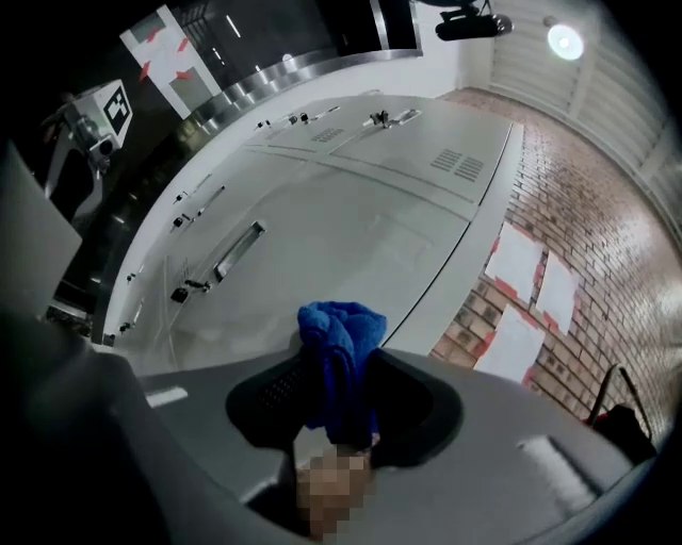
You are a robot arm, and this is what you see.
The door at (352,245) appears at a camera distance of 6.2 in.
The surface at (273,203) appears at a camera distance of 9.1 in.
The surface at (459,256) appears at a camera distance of 4.8 in.
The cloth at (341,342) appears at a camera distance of 3.2 in.
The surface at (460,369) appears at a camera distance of 2.1 in.
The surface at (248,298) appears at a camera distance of 6.7 in.
